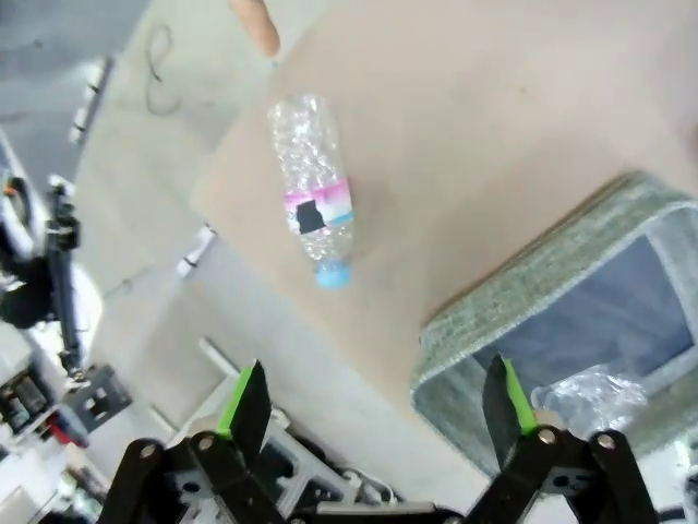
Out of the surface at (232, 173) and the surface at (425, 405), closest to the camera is the surface at (425, 405).
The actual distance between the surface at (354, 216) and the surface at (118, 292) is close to 2.001 m.
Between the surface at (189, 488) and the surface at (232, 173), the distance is 0.345 m.
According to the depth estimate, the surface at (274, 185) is 0.378 m from the camera.
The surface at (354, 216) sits 0.364 m from the camera.
